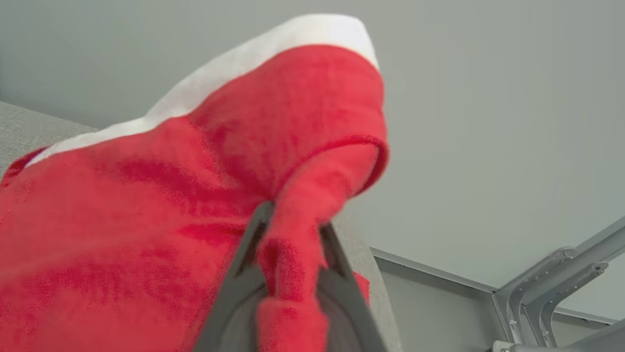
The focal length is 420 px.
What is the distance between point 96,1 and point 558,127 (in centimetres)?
62.3

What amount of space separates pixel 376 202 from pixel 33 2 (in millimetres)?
540

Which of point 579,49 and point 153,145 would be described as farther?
point 579,49

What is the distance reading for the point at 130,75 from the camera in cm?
51.8

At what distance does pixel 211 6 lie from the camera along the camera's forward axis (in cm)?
46.6

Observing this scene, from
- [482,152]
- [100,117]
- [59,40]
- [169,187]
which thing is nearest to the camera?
[169,187]

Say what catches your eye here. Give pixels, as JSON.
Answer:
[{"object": "red garment", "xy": [108, 272]}]

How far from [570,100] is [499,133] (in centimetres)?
9.7

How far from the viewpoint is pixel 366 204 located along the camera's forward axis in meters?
0.704

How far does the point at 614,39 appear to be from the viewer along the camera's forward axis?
1.730 ft

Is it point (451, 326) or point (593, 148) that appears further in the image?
point (451, 326)

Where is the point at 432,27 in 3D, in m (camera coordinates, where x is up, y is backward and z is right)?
(0.174, -0.502, 0.140)

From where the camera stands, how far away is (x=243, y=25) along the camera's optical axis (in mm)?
484

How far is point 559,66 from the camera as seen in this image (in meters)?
0.549

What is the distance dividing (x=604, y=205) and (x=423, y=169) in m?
0.356

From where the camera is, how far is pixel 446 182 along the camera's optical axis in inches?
26.87

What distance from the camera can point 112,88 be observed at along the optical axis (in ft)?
1.734

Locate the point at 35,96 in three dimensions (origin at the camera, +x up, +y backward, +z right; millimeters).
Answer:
(104, -529, -360)
